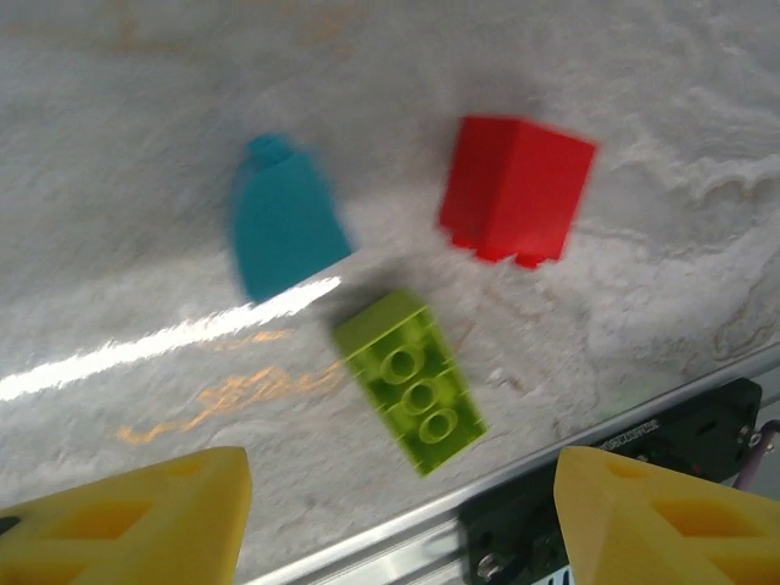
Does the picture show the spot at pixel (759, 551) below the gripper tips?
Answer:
yes
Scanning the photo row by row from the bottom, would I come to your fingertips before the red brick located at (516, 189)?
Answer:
yes
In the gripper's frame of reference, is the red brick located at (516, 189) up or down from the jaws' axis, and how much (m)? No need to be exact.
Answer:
up 0.04
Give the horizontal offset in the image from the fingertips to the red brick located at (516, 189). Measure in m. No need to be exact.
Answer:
right 0.03
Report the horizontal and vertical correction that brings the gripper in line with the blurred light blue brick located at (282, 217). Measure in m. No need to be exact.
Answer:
left 0.03, up 0.04
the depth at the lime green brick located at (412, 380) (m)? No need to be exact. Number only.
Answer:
0.16
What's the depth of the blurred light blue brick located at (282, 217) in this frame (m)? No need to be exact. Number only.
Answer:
0.12
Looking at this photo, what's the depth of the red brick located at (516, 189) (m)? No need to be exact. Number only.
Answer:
0.14
